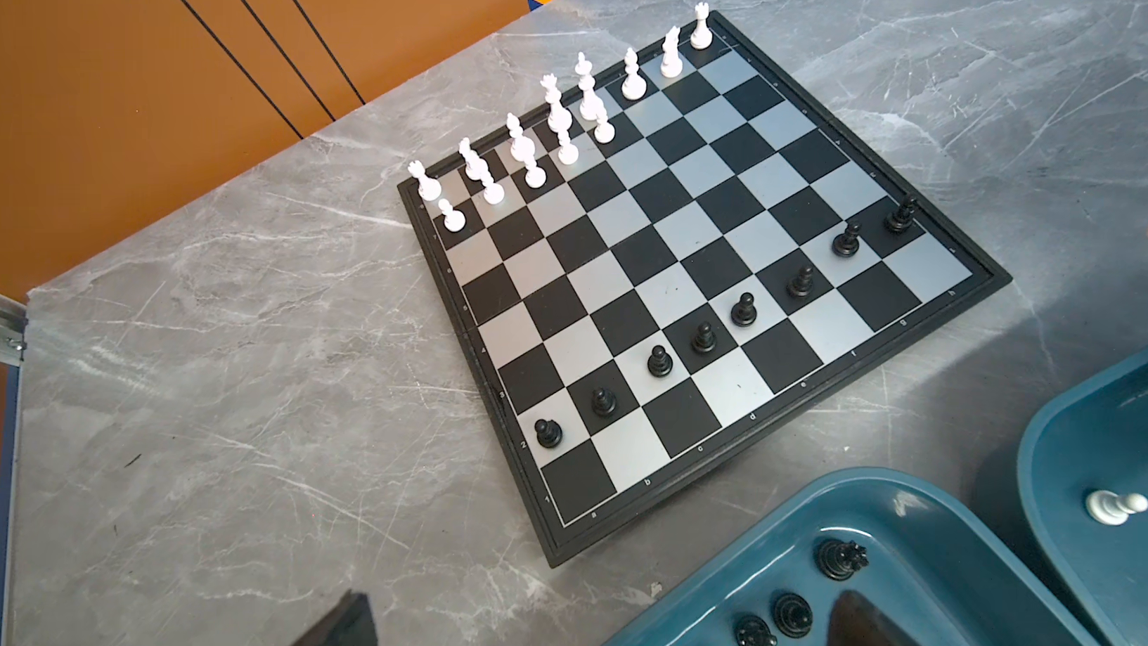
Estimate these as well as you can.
Give your best guess for how wide the board seen at <687, 213> is. Reply in plain English.
That'd be about 31.4 centimetres.

How far apart, point to point, are the white pawn seen at <1109, 509> and the board seen at <687, 213>? Reply in plain English.
Around 28.0 centimetres.

If I'm looking through this camera, how far away is the board seen at <687, 213>? Reply in plain English.
Looks like 34.1 centimetres.

